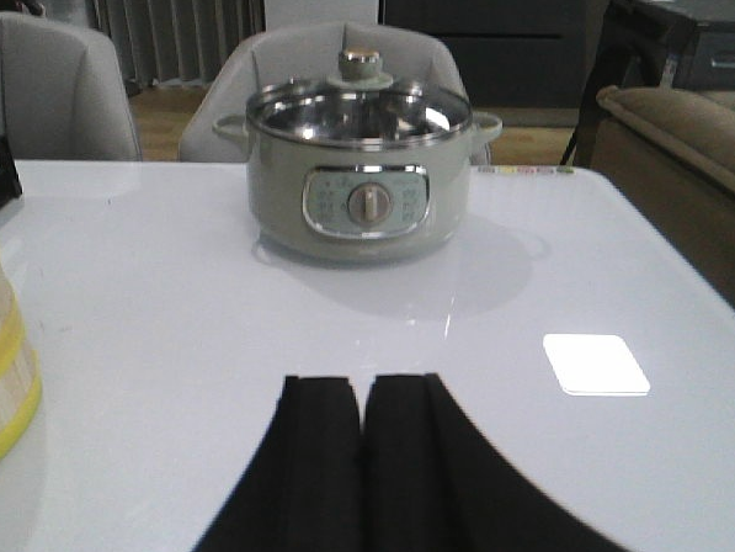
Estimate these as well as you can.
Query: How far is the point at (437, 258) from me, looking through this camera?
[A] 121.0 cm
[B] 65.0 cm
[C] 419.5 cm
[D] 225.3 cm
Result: B
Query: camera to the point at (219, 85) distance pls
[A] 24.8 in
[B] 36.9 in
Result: B
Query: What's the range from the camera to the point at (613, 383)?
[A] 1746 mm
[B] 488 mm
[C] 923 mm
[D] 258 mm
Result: B
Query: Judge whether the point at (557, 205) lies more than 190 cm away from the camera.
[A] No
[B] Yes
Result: A
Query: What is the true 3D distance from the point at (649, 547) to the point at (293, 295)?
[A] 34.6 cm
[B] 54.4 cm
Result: A
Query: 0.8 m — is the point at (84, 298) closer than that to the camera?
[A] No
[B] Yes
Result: B
